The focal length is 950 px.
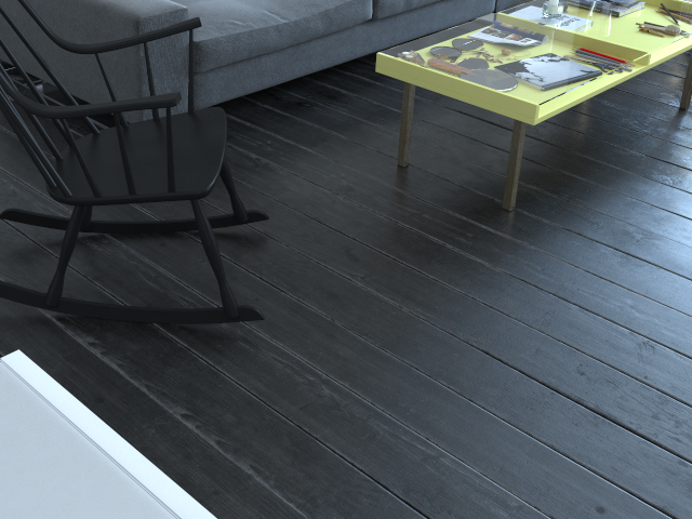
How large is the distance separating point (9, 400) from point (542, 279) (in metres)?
8.41

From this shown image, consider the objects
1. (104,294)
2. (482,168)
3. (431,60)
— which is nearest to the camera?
(104,294)

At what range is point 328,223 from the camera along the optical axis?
290 centimetres

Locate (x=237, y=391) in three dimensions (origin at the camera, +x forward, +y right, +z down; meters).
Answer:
(2.21, -0.25, 0.30)

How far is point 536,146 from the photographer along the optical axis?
3466 mm

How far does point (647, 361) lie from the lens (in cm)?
240

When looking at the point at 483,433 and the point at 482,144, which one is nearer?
the point at 483,433

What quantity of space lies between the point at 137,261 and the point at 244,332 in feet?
1.48

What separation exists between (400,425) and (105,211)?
4.07ft

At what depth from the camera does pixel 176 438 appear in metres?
2.07

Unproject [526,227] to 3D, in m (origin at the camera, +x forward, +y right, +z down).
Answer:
(2.94, 0.54, -0.10)

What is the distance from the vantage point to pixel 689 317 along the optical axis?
2.57 meters

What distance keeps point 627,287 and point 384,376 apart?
0.81 m

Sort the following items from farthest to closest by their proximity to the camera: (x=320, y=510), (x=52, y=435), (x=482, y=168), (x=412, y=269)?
(x=52, y=435) → (x=482, y=168) → (x=412, y=269) → (x=320, y=510)

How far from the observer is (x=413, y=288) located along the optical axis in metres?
2.62

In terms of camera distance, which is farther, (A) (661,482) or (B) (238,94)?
(B) (238,94)

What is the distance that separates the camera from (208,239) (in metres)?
2.29

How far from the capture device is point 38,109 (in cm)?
210

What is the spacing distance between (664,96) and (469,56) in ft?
24.6

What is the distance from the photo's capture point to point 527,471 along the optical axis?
2.05 meters

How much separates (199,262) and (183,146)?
1.27 feet

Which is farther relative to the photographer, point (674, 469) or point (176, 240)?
point (176, 240)

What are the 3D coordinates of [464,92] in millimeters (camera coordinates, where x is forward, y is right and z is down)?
(2889, 360, -508)
